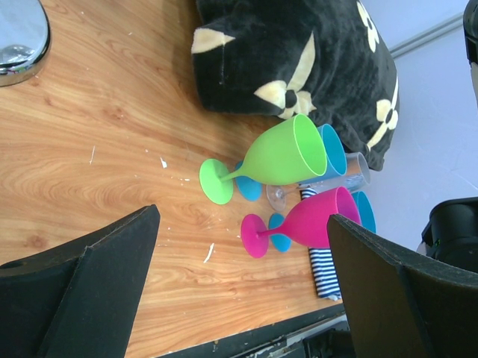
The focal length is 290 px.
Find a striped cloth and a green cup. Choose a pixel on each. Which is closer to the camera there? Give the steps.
Striped cloth: pixel (326, 280), depth ≈ 61.5 cm
Green cup: pixel (287, 154), depth ≈ 34.1 cm
Comparison: 34.1 < 61.5
Closer to the camera: green cup
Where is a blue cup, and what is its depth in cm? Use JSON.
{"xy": [361, 198], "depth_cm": 49.1}
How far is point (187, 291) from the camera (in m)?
0.361
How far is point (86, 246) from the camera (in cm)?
9.2
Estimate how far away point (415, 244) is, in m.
0.792
